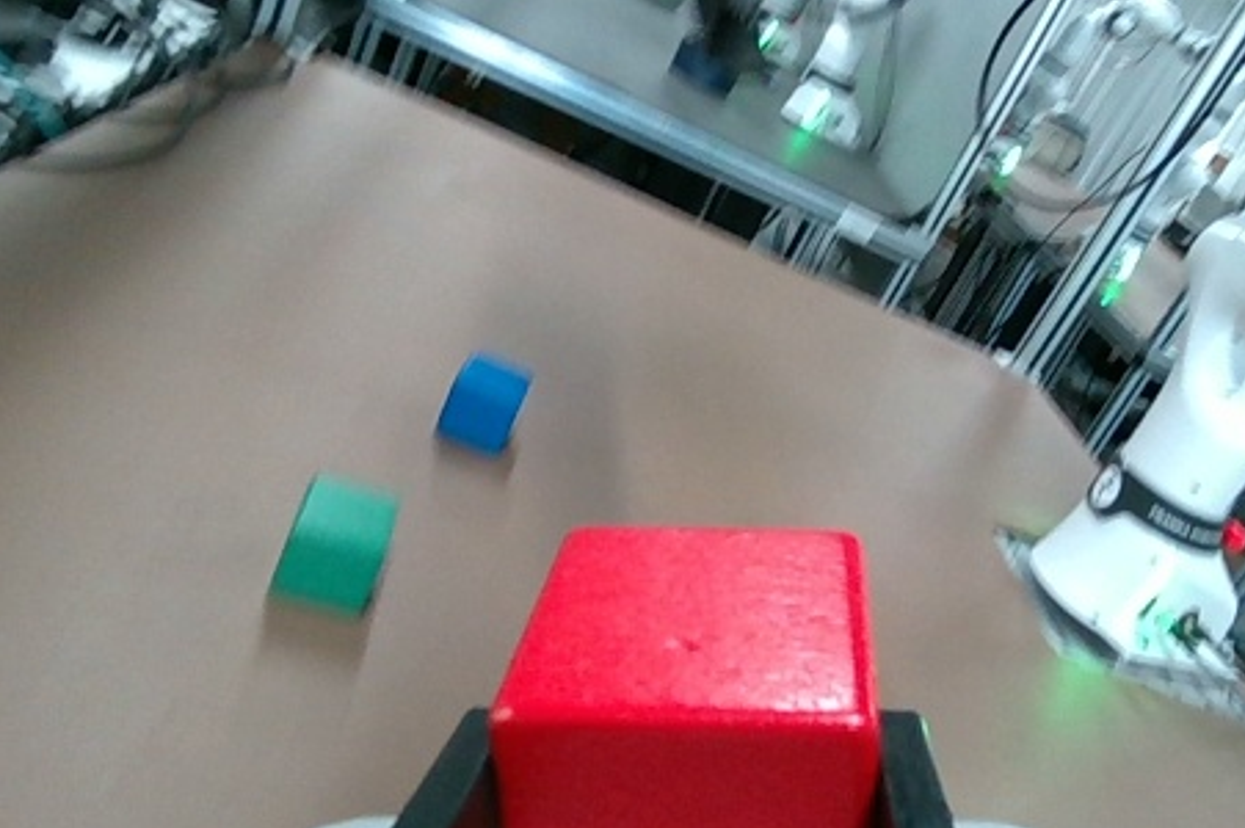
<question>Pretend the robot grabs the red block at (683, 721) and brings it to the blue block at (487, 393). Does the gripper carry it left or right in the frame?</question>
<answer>left</answer>
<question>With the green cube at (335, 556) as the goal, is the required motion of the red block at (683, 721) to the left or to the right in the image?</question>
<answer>left</answer>
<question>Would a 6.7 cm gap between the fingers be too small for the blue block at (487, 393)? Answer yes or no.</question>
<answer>no</answer>
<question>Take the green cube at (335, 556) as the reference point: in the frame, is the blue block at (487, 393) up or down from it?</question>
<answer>up</answer>
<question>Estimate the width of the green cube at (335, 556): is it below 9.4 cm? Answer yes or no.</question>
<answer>yes</answer>
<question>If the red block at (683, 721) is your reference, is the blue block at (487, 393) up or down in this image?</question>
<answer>up</answer>
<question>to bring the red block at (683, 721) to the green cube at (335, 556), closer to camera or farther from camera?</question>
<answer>farther</answer>
